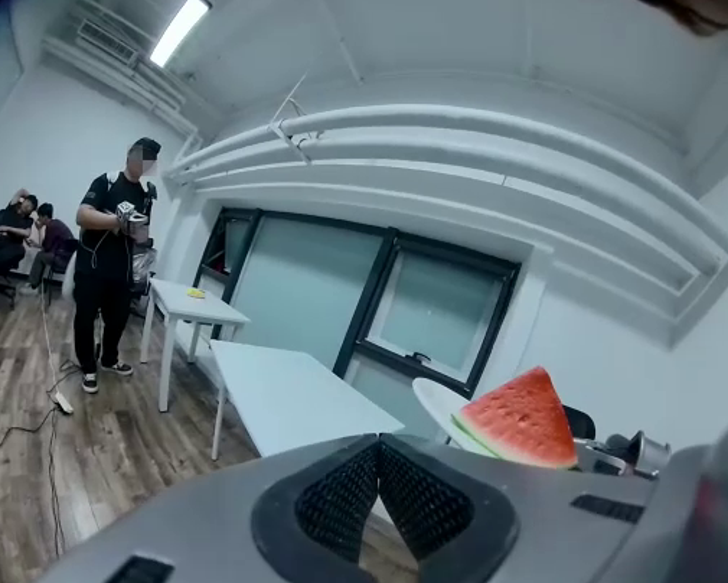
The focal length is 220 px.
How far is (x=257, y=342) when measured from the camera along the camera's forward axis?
2.129 metres

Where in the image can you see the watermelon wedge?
(525, 419)

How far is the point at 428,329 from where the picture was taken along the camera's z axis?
147.8cm

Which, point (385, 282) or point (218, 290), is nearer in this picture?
point (385, 282)

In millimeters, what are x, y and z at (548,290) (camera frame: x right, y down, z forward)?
(992, -36, 964)

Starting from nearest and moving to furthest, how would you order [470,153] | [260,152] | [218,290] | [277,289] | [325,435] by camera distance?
[325,435] → [470,153] → [260,152] → [277,289] → [218,290]

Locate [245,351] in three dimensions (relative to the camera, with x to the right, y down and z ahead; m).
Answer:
(-0.609, 0.291, 1.013)

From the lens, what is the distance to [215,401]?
152.5cm

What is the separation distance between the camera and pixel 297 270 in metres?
2.091

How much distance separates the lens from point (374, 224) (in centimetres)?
178.1

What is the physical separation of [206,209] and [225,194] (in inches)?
21.77

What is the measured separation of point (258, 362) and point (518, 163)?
61.42 inches

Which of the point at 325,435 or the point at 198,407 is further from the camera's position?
the point at 198,407

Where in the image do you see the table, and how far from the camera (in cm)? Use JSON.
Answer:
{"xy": [289, 391], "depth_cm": 78.4}

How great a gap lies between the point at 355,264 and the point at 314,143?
958 millimetres

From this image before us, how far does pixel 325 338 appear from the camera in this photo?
5.898 ft

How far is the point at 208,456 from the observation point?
96.1 cm

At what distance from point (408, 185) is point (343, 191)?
1.668 ft

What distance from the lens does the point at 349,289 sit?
1.806 metres
